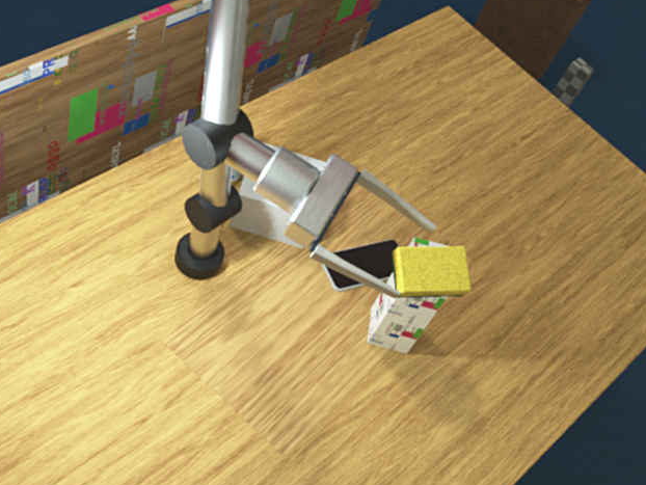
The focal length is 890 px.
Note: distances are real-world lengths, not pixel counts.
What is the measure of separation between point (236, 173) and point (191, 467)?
1.721 feet

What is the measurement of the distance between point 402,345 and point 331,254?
1.429ft

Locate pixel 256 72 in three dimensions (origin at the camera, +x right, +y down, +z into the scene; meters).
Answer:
(-0.153, -0.389, 2.027)

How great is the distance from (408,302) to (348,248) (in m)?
0.231

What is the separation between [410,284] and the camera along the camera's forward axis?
42.28 inches

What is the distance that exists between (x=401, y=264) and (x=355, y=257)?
47.0 cm

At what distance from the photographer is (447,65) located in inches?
76.03

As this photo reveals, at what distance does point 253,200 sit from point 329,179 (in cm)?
40.7

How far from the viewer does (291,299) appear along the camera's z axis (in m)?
1.470

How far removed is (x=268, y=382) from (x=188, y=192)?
1.239ft

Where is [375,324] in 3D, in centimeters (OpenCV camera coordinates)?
(8.4, 13.2, 143.9)

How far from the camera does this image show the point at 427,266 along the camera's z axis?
1086 millimetres

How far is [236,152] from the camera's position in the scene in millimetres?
1061

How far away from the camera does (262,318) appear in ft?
4.703

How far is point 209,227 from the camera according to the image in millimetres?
1324

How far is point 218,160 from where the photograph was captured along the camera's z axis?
41.56 inches

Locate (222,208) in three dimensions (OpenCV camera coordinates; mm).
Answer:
(-149, -51, 1323)

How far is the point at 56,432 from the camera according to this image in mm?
1235
